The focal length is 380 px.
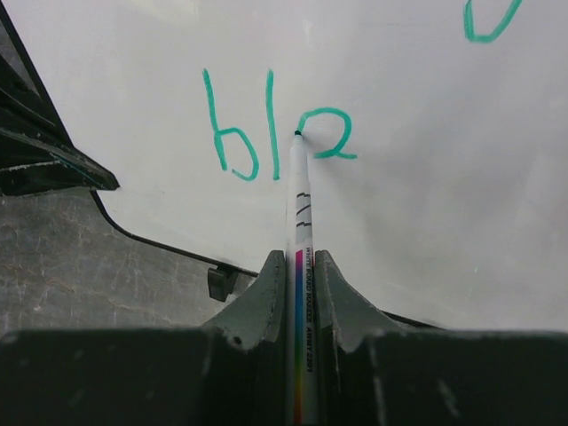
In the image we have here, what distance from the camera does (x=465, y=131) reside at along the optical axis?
0.152m

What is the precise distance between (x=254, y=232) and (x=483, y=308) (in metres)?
0.149

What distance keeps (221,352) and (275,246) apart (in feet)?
0.706

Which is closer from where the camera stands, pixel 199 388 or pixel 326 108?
pixel 199 388

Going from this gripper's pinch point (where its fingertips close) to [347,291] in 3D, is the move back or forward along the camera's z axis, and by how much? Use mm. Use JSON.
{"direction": "back", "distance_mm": 50}

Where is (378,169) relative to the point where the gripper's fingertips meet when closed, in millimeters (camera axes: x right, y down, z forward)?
(37, -39, 32)

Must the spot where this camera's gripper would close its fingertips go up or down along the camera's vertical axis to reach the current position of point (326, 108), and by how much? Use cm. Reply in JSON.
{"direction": "up", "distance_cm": 6.4}

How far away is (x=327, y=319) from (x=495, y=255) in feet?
0.473

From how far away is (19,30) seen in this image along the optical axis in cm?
20.5

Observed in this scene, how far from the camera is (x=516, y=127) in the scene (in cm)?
14.3

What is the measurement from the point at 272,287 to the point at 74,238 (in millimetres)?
312

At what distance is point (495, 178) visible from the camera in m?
0.161

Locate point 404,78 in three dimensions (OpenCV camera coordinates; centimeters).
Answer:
(4.7, -5.3, 14.7)

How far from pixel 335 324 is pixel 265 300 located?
22 mm

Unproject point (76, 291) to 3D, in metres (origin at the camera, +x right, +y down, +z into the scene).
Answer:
(-0.183, 0.070, 0.350)

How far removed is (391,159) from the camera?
175 mm

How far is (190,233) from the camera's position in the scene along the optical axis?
0.922 ft

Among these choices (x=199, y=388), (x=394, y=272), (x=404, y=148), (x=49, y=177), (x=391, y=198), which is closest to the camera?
(x=199, y=388)

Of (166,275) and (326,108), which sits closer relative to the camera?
(326,108)

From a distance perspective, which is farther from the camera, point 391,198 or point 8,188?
point 8,188

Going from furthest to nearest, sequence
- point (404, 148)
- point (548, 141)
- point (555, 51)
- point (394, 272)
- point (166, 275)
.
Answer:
1. point (166, 275)
2. point (394, 272)
3. point (404, 148)
4. point (548, 141)
5. point (555, 51)

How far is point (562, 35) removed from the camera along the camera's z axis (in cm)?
11.8

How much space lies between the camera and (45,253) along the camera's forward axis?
36.1 centimetres

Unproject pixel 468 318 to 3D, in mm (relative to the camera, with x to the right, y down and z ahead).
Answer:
(116, 66, 233)

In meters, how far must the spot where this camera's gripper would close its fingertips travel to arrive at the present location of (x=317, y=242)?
0.088

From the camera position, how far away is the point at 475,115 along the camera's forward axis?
0.479ft

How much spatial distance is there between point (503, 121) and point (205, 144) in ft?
0.479
